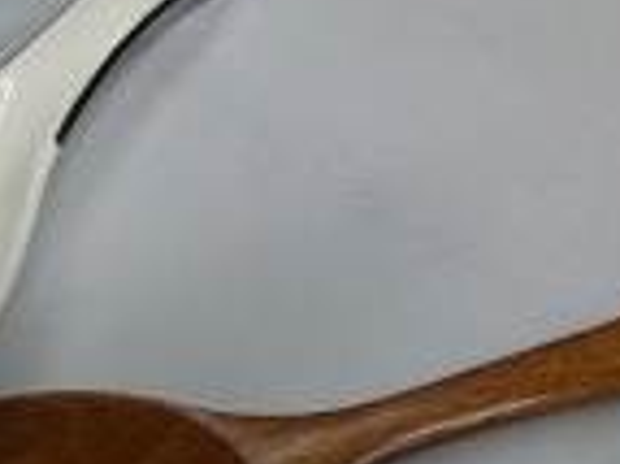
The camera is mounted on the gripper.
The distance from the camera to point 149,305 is 149 mm.
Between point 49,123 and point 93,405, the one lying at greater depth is point 49,123.
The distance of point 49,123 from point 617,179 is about 102 mm.
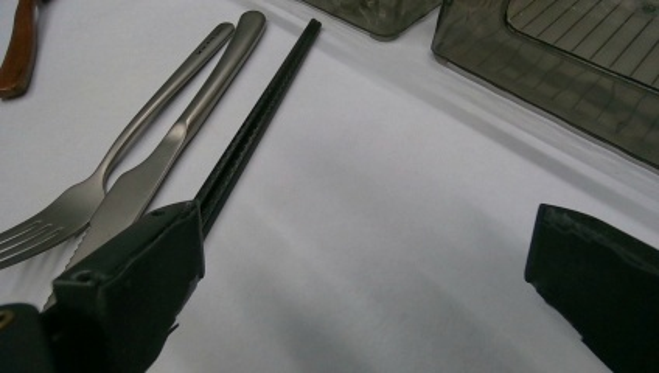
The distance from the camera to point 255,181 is 152 mm.
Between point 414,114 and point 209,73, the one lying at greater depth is point 209,73.
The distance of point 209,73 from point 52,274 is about 125 mm.
